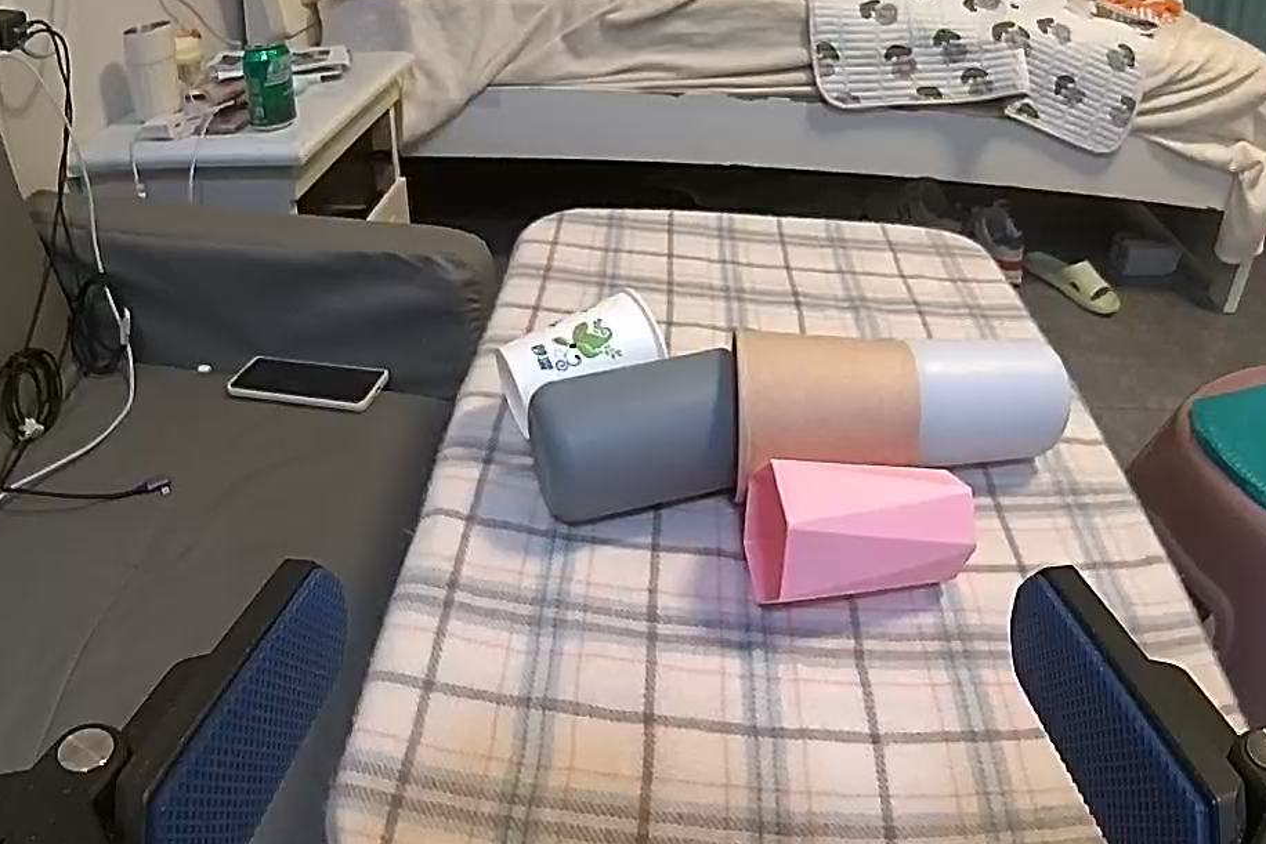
Versus the pink faceted cup located at column 856, row 533, is the printed paper cup located at column 582, row 343 further right or further left in the image? left
Horizontal direction for moving the white cup located at column 990, row 398 to the grey cup located at column 633, row 435? (left/right) left
The direction from the pink faceted cup located at column 856, row 533 to the tan cup located at column 823, row 398 in the image: down or up? up
Which horizontal direction does the tan cup located at column 823, row 398 take toward the printed paper cup located at column 582, row 343 in this image, right or left? left
Is the measured width of the grey cup located at column 633, row 435 above 20 cm? Yes or no? no
